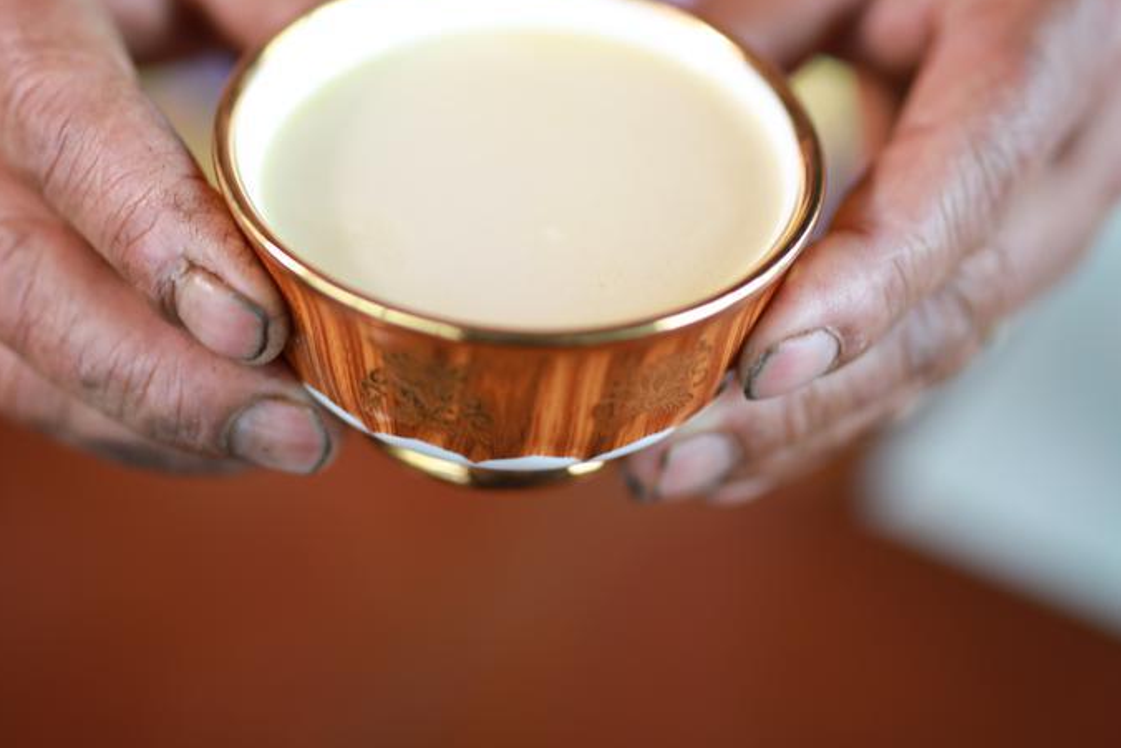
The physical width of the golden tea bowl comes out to 102 millimetres.
